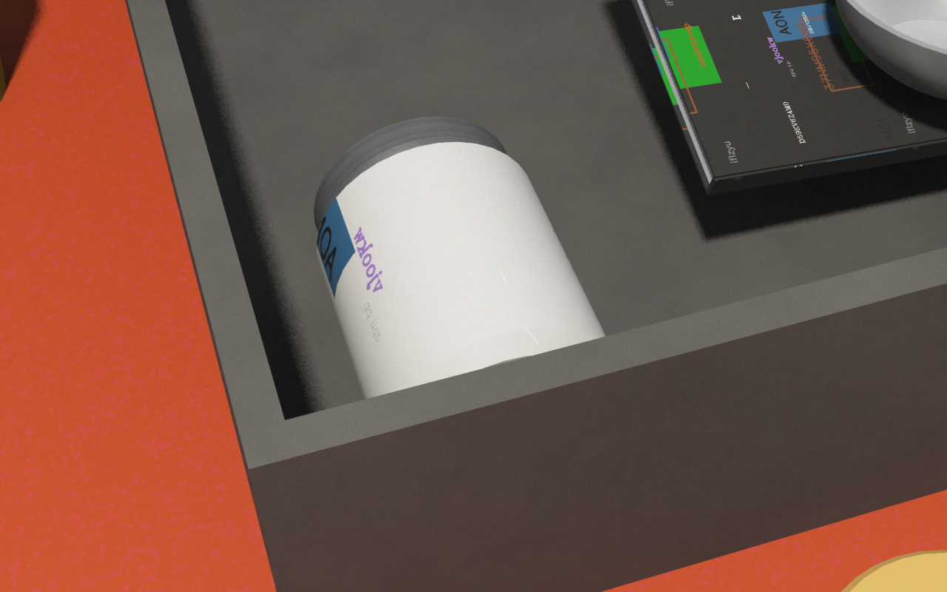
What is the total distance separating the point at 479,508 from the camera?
42.4 centimetres

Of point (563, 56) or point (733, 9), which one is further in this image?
point (563, 56)

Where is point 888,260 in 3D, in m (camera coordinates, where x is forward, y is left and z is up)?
(0.576, -0.164, 0.014)

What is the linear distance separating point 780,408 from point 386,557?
0.411ft

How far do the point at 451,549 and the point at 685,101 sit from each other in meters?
0.197

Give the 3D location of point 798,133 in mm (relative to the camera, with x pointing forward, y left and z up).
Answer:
(535, -119, 60)

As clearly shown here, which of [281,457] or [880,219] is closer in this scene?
[281,457]

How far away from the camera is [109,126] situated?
641mm

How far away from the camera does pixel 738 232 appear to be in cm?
58.7

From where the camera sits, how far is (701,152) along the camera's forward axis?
535mm

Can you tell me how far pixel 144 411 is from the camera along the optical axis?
21.19 inches

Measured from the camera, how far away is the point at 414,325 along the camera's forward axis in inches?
18.11

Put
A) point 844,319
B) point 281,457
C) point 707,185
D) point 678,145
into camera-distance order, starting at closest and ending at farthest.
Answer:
point 281,457 → point 844,319 → point 707,185 → point 678,145

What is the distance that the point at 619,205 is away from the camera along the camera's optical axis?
0.599m

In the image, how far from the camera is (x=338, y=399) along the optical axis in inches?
21.11

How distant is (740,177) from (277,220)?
7.53 inches

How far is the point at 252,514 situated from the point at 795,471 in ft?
0.610
